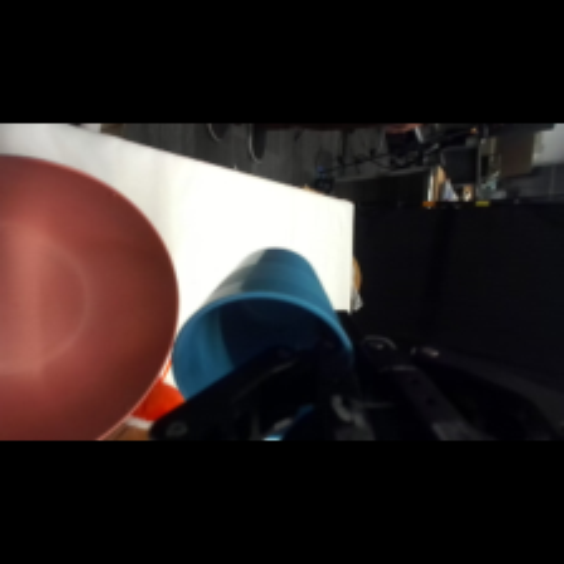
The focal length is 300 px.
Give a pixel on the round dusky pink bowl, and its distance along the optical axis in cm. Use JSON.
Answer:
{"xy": [69, 308], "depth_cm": 22.4}

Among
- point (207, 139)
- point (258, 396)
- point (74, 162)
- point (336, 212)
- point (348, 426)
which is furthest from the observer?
point (207, 139)

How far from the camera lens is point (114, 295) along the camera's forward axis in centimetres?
24.2

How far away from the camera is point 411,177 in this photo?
3178mm

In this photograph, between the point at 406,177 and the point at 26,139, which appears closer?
the point at 26,139

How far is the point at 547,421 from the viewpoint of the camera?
3.23 inches

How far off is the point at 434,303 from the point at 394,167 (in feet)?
13.993

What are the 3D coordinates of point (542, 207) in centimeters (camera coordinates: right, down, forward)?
(139.0, -42.0, 162.9)

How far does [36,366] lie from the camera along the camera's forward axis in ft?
0.684

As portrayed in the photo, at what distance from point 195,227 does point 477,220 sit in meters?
1.968

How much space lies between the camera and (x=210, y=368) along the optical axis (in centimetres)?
14.9

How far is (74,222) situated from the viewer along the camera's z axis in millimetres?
208

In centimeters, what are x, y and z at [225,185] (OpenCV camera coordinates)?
(-6.6, -11.7, 35.1)

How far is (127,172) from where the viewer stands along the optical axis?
0.847 ft

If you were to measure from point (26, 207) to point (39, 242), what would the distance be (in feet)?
0.089

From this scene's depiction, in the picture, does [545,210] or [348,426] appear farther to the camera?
[545,210]

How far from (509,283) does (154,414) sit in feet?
6.552

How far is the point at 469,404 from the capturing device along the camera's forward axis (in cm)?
10.2
